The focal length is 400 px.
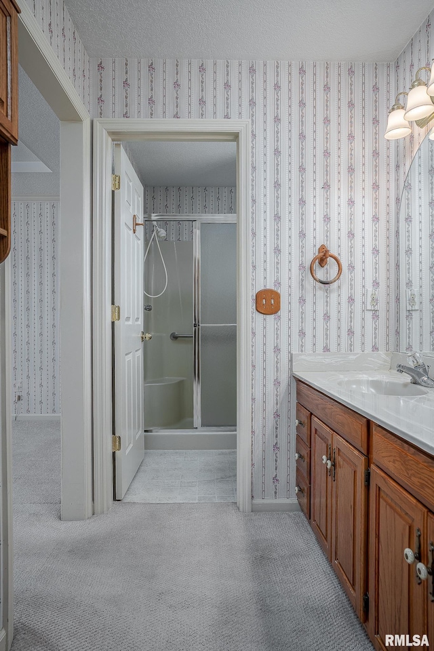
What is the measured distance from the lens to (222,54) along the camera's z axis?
7.32 ft

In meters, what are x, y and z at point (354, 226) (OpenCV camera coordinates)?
(0.80, -0.58, 2.32)

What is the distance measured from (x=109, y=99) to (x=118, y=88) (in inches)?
3.2

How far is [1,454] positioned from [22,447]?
2551 millimetres

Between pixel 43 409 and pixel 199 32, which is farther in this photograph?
pixel 43 409

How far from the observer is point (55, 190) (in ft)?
14.4

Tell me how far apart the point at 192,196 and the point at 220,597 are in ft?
11.9

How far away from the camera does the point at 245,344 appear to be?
2301mm

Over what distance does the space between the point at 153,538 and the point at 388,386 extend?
4.54ft

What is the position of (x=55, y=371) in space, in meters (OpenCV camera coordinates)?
(-1.83, 0.52, 4.51)

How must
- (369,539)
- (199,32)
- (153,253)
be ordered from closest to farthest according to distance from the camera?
(369,539)
(199,32)
(153,253)

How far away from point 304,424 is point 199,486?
3.26ft

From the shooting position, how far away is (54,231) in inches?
177

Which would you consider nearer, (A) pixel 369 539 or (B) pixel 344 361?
(A) pixel 369 539

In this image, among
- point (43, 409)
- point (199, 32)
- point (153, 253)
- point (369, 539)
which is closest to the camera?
point (369, 539)

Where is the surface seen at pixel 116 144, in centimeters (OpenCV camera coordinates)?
(-62, -111, 243)

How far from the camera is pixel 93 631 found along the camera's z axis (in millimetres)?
1389

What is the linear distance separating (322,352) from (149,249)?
6.89 feet

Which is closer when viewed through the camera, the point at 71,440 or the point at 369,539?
the point at 369,539

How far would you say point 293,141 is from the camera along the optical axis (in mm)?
2305

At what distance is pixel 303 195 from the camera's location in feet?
7.58

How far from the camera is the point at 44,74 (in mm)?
1710

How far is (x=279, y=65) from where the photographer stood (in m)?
2.29
